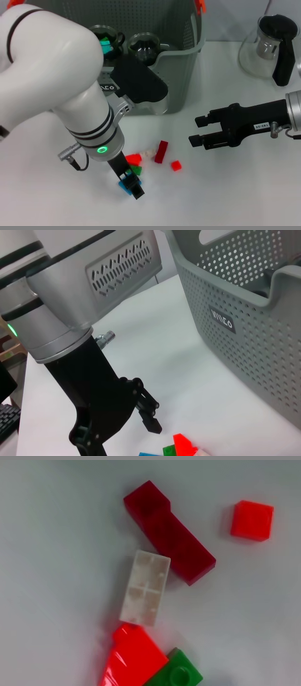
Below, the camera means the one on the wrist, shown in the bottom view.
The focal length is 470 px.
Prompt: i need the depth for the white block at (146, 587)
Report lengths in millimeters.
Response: About 206 mm

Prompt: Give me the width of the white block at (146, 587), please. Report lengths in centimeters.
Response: About 1.6 cm

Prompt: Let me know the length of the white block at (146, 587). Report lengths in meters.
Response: About 0.031 m

